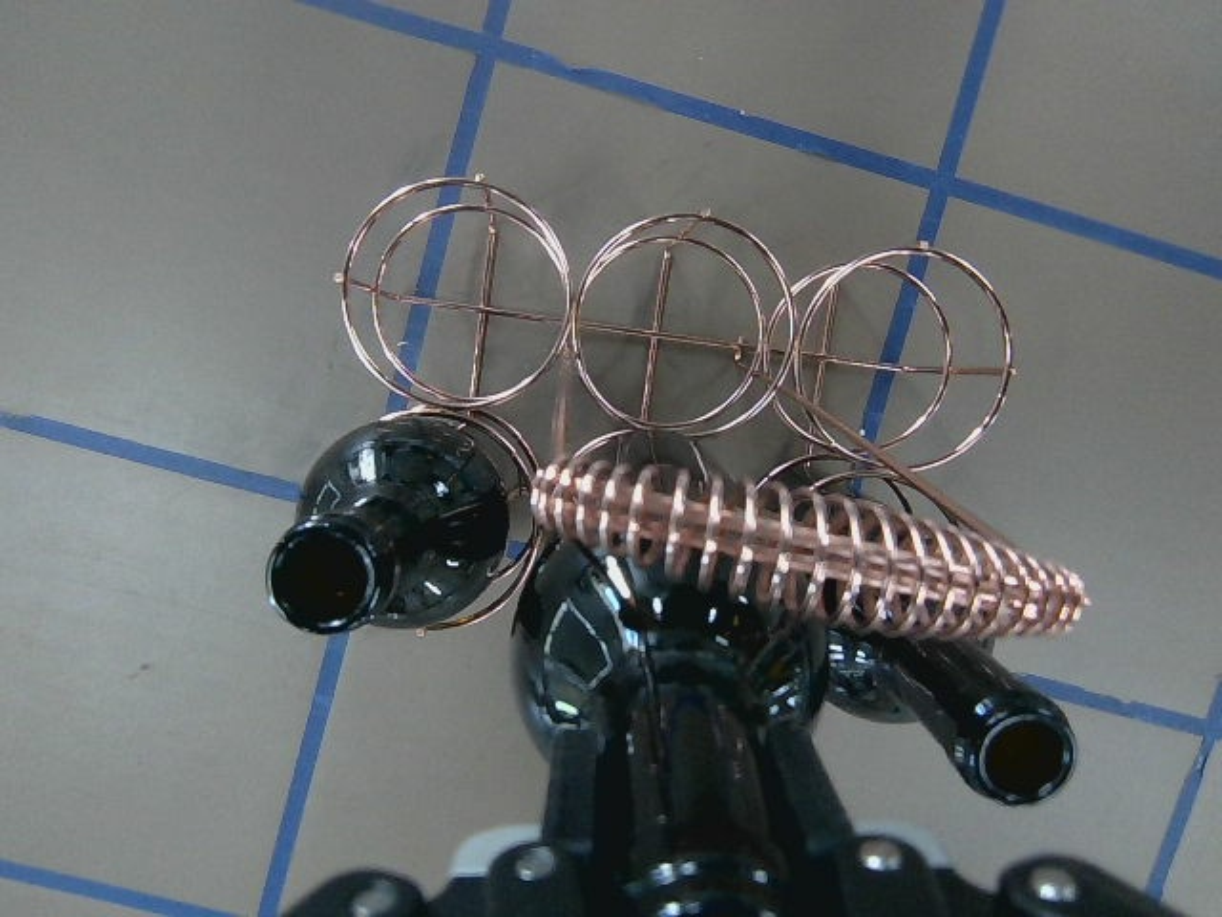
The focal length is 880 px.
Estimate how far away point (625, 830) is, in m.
0.119
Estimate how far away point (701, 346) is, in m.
0.446
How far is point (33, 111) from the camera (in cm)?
42.1
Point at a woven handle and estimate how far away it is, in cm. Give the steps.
Pixel: (820, 539)
Edge pixels: (537, 474), (1072, 624)
Size in pixels = √((1072 - 537)² + (624 - 474)²) = 556 px
Real size ≈ 9.3 cm
Distance = focal length × real size / size in pixels = 880 × 9.3 / 556 = 14.7 cm
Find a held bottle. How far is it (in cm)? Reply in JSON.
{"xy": [648, 648], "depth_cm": 16.5}
